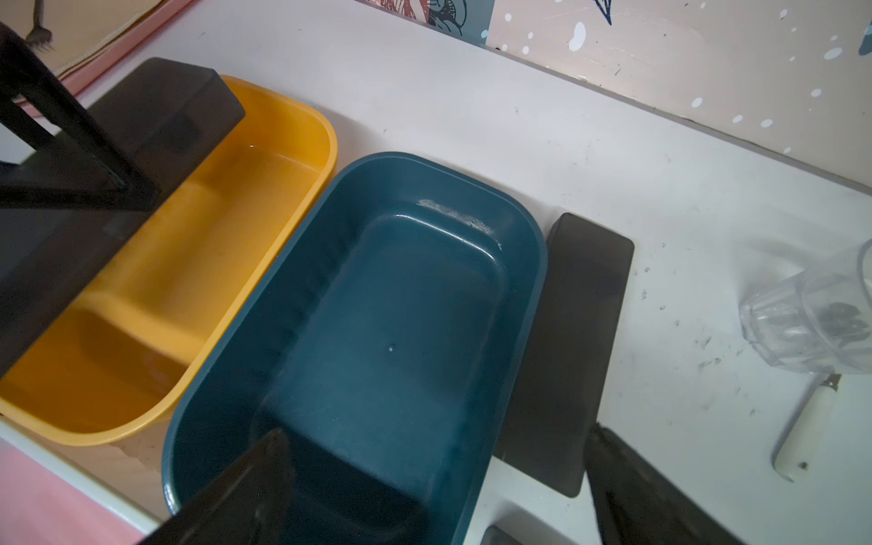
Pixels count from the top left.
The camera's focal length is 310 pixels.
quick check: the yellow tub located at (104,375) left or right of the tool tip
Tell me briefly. left
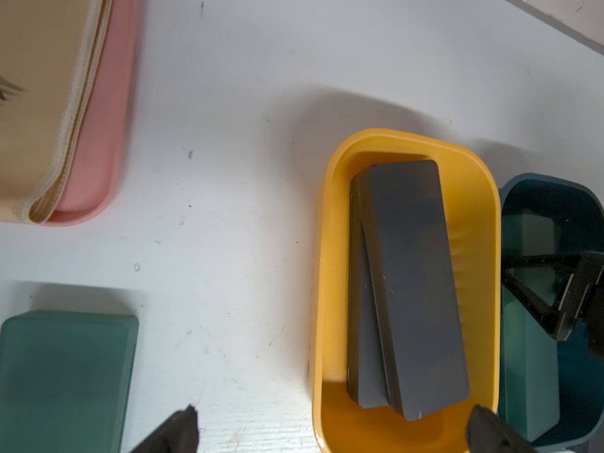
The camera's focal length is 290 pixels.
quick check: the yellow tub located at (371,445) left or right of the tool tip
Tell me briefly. right
